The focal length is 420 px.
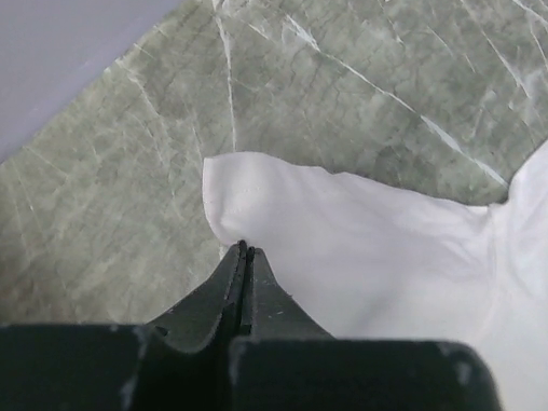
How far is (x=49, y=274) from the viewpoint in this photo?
27.3 centimetres

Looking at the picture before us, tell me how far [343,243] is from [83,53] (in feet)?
0.665

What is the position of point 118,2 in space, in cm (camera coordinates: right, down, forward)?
(-9.4, -12.2, 25.1)

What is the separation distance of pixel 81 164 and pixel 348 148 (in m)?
0.176

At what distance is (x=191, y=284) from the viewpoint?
0.881ft

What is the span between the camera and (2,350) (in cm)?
3.2

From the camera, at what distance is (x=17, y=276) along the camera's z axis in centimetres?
27.4

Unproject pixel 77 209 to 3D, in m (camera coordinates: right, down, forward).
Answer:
(-0.130, 0.003, 0.275)

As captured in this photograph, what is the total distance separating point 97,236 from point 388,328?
19.5cm

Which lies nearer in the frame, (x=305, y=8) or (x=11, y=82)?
(x=11, y=82)

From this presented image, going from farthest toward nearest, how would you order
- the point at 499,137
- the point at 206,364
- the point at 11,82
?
the point at 499,137 > the point at 11,82 > the point at 206,364

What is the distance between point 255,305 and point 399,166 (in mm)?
202

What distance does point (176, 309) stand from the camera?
0.090 meters

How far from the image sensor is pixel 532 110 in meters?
0.268

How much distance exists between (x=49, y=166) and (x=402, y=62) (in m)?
0.243

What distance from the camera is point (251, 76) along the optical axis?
0.910ft

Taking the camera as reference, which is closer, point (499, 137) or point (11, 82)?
point (11, 82)

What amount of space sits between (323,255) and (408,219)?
5.8 cm

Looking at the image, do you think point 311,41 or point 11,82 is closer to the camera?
point 11,82

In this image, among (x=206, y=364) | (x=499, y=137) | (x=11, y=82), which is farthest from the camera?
(x=499, y=137)

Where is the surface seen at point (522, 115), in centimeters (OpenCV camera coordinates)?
(15.7, -5.7, 26.8)

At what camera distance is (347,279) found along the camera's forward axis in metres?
0.260

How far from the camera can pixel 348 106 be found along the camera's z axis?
0.896 ft
